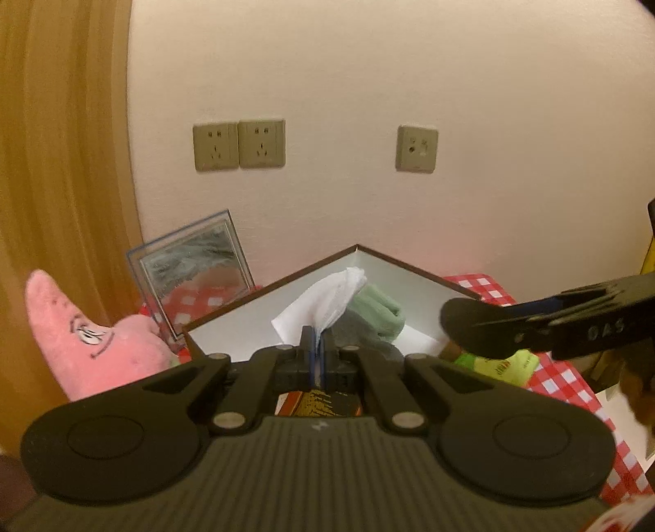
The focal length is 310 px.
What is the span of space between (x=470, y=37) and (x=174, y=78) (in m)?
0.591

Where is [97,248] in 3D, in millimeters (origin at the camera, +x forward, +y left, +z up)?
(394, 353, 17)

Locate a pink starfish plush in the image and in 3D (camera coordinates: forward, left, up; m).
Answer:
(86,348), at (0.248, 0.250, -0.096)

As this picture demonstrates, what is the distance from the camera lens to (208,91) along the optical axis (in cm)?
46.6

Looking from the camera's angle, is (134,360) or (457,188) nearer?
(134,360)

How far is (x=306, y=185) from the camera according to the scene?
22.33 inches

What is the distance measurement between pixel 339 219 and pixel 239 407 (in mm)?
555

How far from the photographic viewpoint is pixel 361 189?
58.0 cm

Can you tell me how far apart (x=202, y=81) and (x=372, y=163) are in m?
0.356

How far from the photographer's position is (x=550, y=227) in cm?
66.4

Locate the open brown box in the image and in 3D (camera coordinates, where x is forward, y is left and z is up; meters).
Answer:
(393,262), at (0.510, -0.126, -0.006)

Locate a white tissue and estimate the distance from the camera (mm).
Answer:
[328, 299], 156 mm

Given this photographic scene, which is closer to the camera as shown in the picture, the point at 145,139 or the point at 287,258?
the point at 145,139

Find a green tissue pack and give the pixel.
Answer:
[504,364]

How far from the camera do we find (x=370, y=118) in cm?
51.9

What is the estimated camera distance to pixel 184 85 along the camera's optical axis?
454 millimetres

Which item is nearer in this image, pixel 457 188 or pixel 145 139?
pixel 145 139

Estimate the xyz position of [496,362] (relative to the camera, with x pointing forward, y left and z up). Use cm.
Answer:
(33.0, -22.8, -13.3)

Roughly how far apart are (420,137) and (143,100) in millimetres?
539

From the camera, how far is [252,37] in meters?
0.430

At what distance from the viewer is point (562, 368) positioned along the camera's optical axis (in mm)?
394
